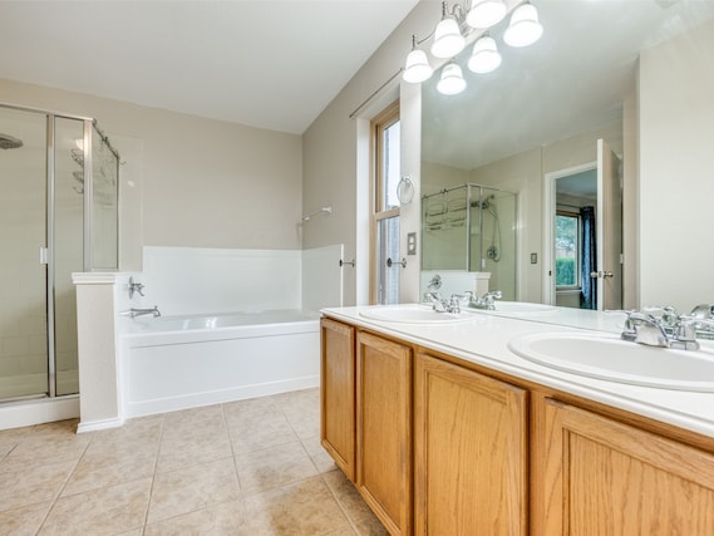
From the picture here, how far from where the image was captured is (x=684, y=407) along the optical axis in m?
0.45

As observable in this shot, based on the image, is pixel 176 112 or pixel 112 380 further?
pixel 176 112

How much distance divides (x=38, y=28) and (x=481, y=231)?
305 cm

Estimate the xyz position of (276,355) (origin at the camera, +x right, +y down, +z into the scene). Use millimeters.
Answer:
(-626, 692, 2637)

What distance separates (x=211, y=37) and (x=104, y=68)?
1033 mm

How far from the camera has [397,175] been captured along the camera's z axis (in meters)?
2.41

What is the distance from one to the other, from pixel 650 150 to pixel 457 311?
2.88 feet

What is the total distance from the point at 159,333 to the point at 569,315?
2416mm

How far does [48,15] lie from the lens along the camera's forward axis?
2.11 meters

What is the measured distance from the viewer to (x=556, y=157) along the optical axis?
124 cm

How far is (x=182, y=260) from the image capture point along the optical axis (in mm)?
3428

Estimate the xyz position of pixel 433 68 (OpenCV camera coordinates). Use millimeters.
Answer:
(427, -1103, 1823)

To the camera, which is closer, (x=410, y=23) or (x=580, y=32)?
(x=580, y=32)

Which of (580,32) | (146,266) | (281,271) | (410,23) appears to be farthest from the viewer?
(281,271)

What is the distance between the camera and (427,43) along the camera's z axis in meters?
1.87

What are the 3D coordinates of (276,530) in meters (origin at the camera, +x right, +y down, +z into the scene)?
(-0.30, 0.97, 1.24)

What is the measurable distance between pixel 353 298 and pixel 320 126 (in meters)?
1.86

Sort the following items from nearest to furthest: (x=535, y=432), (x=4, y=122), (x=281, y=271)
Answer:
1. (x=535, y=432)
2. (x=4, y=122)
3. (x=281, y=271)

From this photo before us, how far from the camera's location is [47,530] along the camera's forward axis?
1271 millimetres

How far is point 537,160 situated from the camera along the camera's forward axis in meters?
1.31

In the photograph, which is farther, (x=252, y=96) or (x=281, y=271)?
(x=281, y=271)

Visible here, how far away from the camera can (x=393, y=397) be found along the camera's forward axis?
42.4 inches

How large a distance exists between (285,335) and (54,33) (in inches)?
101
